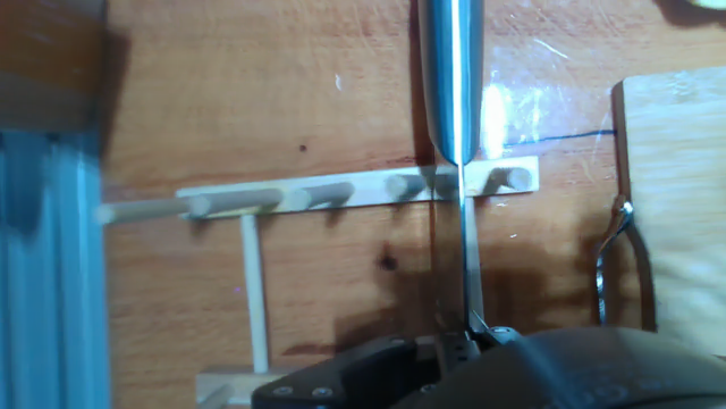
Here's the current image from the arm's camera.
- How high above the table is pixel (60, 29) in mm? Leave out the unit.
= 40
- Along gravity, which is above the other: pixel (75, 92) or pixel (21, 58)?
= pixel (21, 58)
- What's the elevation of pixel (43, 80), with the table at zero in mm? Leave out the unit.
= 46
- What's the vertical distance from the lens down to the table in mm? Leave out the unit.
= 306
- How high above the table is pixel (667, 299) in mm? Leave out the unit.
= 16
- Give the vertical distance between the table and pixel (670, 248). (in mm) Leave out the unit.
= 16
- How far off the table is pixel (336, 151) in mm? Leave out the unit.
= 0
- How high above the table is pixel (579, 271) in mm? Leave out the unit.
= 0
